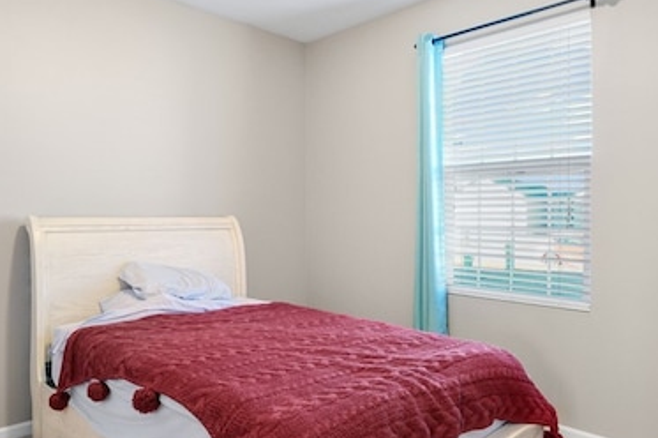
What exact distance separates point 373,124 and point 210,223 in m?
1.32

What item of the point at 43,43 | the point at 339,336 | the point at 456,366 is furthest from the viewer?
the point at 43,43

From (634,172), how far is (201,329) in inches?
86.2

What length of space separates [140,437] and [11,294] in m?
1.36

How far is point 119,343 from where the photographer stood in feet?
6.54

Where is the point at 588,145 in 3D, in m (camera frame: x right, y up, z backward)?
(1.30, 0.37, -2.88)

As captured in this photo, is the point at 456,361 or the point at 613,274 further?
the point at 613,274

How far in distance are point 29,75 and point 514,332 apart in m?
3.02

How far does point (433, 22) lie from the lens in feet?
11.2

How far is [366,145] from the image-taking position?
148 inches

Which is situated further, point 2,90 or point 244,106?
point 244,106

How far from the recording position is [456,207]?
133 inches

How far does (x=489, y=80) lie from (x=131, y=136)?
2155 millimetres

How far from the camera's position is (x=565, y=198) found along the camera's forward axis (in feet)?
9.68

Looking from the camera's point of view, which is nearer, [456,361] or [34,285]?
[456,361]

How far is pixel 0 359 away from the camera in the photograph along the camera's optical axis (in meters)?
2.50

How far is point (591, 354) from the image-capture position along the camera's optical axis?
9.33 feet

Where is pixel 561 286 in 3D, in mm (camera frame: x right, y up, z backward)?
(1215, -367, -2949)

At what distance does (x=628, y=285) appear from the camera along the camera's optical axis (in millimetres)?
2741

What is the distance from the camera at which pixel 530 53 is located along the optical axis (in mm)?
3063

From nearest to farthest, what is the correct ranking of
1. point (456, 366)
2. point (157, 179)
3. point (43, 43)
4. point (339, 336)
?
point (456, 366) < point (339, 336) < point (43, 43) < point (157, 179)

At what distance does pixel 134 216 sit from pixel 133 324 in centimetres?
95

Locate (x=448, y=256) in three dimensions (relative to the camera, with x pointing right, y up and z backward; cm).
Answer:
(73, -24, -338)
